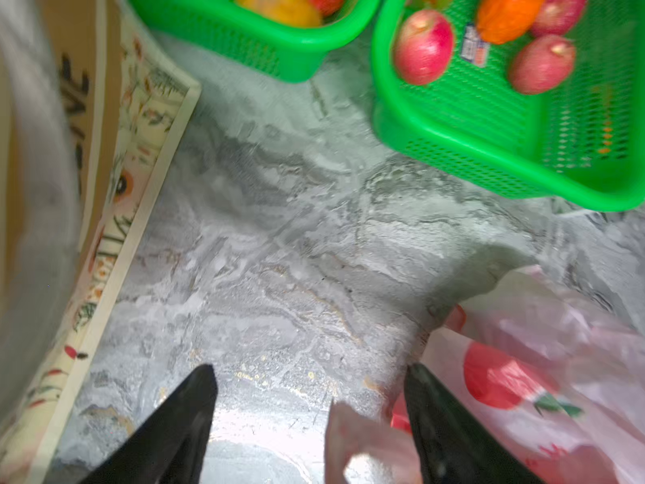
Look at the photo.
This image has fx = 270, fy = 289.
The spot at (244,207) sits 26.0 cm from the camera.
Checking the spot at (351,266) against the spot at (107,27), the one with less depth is the spot at (107,27).
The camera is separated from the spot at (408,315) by 28.0 cm.
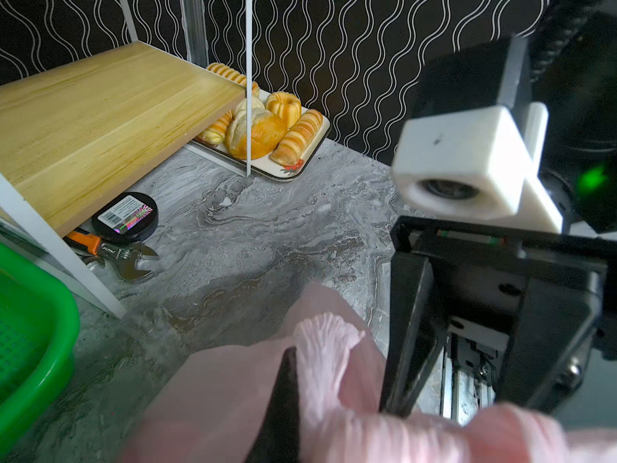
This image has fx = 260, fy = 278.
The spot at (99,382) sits 28.0 cm from the camera.
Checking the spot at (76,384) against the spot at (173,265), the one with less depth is the spot at (76,384).
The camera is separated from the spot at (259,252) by 40.7 cm.
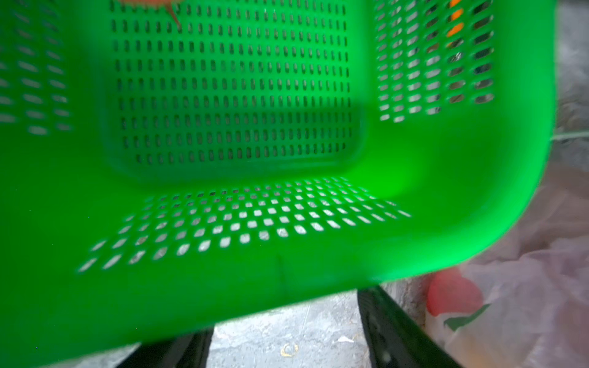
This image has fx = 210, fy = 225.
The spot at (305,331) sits 17.2 cm from the camera.
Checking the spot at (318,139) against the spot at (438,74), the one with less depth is the spot at (438,74).
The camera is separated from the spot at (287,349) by 16.8 cm.
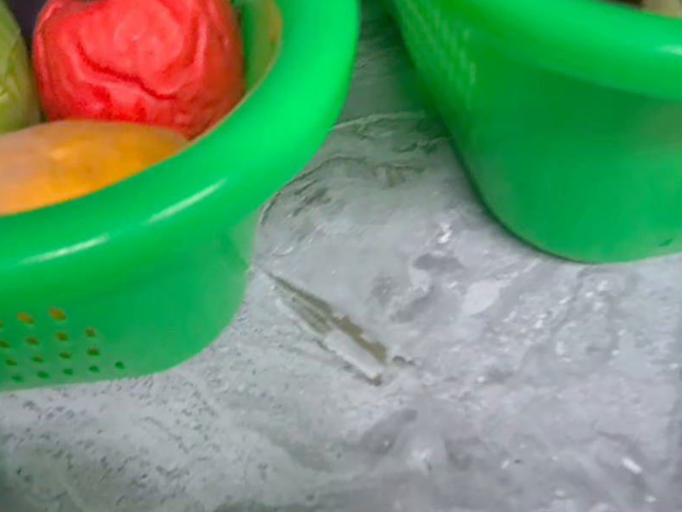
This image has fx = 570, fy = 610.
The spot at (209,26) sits 17.7 cm from the camera.
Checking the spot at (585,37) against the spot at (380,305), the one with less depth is the spot at (585,37).
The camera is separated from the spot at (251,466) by 15.7 cm.
